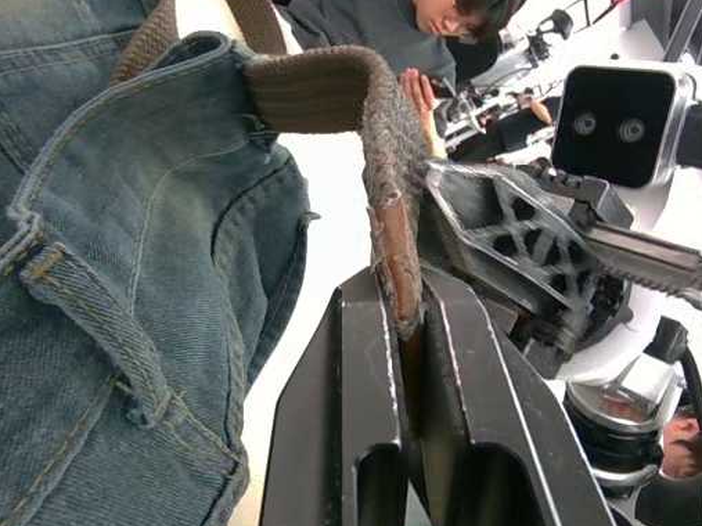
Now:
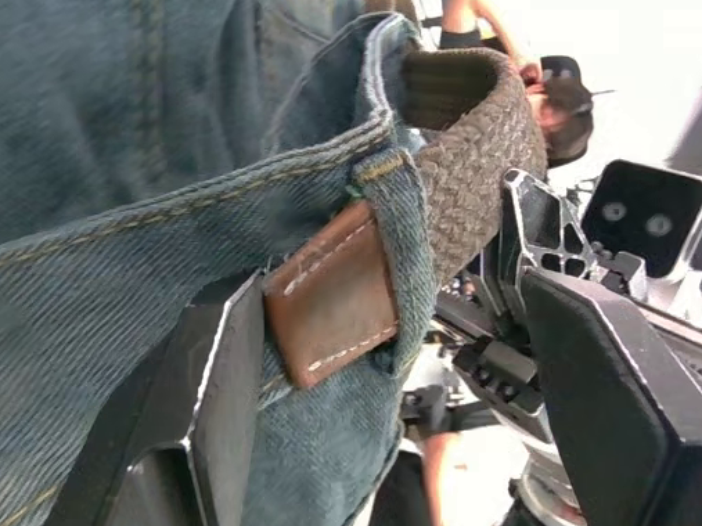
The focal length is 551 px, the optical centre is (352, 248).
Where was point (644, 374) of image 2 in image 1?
on the gripper
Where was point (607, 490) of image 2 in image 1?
on the gripper
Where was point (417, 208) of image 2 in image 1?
moved
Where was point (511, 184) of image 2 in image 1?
moved
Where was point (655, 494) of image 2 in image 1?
on the gripper
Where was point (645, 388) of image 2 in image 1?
on the gripper
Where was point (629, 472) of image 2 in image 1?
on the gripper
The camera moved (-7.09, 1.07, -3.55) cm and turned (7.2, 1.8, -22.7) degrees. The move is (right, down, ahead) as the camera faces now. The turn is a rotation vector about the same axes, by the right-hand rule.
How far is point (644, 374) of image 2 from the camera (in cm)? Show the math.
In image 1: it moves with the camera, so can't triangulate
Depth ≈ 6.6 cm
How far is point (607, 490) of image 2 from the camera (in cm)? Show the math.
In image 1: it moves with the camera, so can't triangulate
Depth ≈ 7.1 cm
